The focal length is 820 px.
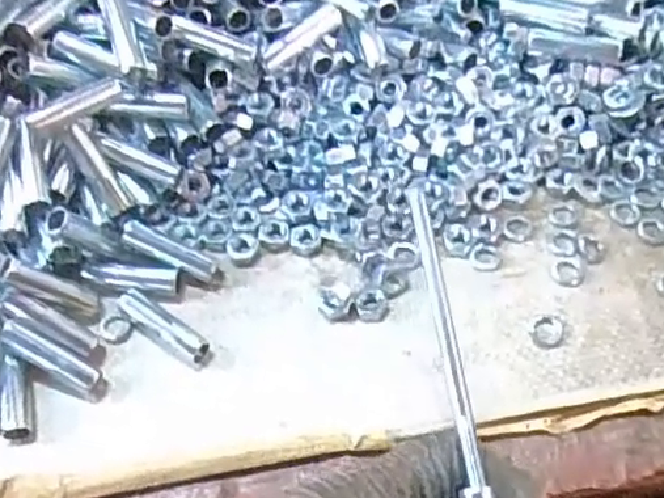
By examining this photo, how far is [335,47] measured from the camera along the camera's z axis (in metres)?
0.392

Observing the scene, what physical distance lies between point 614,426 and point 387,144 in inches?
6.05

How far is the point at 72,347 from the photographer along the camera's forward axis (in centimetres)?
33.0

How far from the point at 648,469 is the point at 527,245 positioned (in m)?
0.103

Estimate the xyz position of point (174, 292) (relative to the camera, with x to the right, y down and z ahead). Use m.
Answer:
(-0.068, 0.019, 0.349)

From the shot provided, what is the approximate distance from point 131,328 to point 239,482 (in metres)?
0.080

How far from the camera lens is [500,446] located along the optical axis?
320 mm

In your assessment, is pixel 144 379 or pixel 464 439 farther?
pixel 144 379

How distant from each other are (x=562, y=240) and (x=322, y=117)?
12.0 cm

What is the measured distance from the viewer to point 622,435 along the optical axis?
32.4cm

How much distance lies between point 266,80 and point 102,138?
3.12 inches

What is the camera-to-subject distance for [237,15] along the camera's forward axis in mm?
371

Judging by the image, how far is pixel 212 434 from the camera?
1.041 ft

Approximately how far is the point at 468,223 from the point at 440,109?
5.7 cm

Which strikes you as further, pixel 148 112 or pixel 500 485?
pixel 148 112

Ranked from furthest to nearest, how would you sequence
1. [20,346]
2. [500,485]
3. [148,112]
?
[148,112], [20,346], [500,485]

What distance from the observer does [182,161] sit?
367mm

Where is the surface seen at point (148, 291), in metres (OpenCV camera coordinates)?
(-0.079, 0.018, 0.347)

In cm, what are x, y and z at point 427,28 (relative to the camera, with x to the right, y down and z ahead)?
(4.6, -10.6, 39.5)

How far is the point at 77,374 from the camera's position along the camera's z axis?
322 mm

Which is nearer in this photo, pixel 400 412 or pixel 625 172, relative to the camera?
pixel 400 412

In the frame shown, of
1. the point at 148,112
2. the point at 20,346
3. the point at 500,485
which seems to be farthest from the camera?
the point at 148,112

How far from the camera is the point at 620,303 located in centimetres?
34.7
